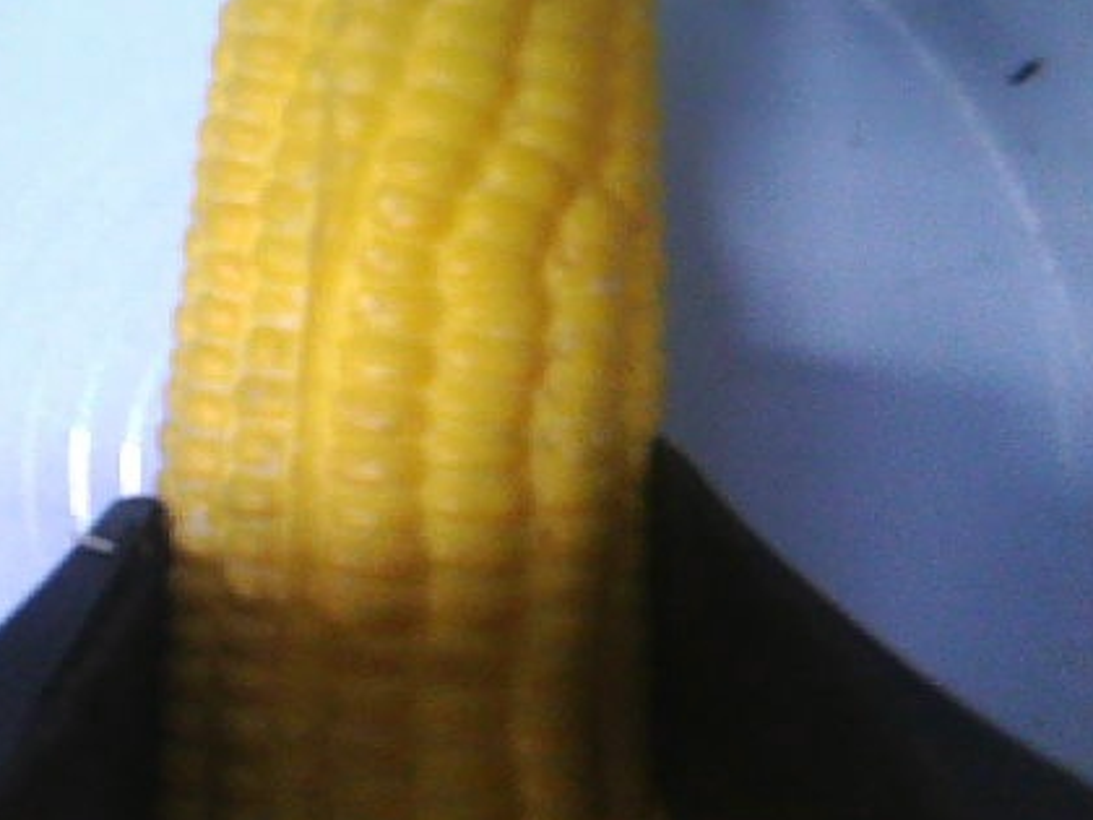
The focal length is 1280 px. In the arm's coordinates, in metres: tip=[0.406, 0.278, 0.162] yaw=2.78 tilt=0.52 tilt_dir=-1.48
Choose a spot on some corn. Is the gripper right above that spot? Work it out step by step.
Corn: at (415, 376)
Where the gripper would land: (420, 587)
Gap right in the image ≈ 0.003 m
Gap up in the image ≈ 0.019 m
Image right, in the arm's axes = (cos(yaw), sin(yaw)) = (cos(2.78), sin(2.78)) = (-0.935, 0.354)
Image up, in the arm's axes = (-sin(yaw), cos(yaw)) = (-0.354, -0.935)
Move = gap right · image right + gap up · image up = 0.003 · (-0.935, 0.354) + 0.019 · (-0.354, -0.935) = (-0.010, -0.017) m
Target = tip + move = (0.406, 0.278) + (-0.010, -0.017) = (0.396, 0.261) m
Distance to move = √((-0.010)² + (-0.017)²) = 0.01972 m
Lined up (within 0.02 m)? 0.01972 < 0.02, so yes
